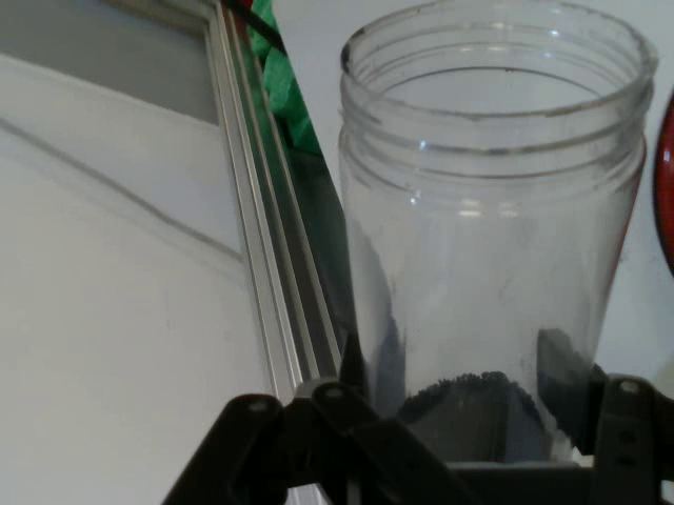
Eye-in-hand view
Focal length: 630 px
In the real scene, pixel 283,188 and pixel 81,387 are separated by 31.7 centimeters, point to point.
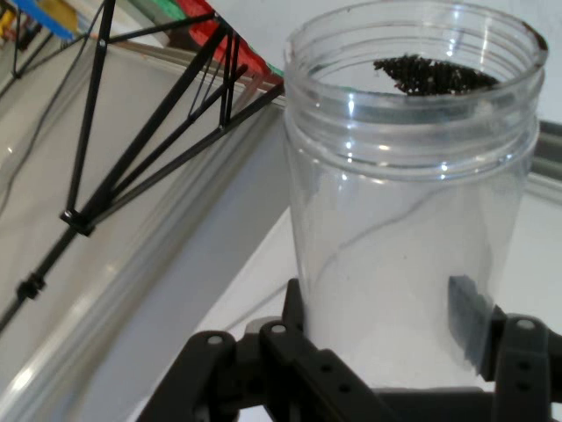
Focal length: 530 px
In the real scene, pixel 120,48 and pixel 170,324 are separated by 158.1 centimeters, point to point.
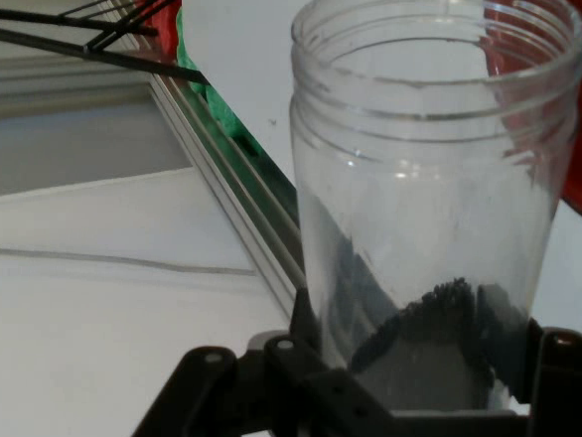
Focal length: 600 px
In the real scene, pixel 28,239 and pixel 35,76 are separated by 39.3 centimeters, point to point.
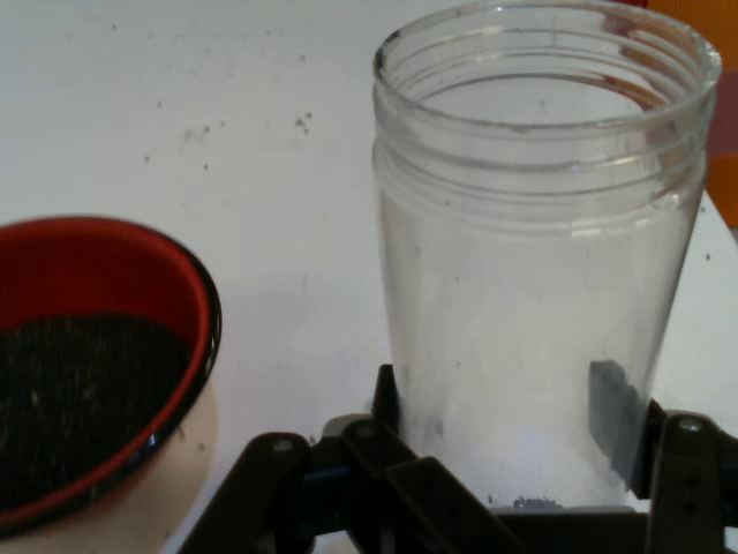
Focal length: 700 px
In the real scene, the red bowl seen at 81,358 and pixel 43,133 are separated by 24.9 centimeters, point to point.
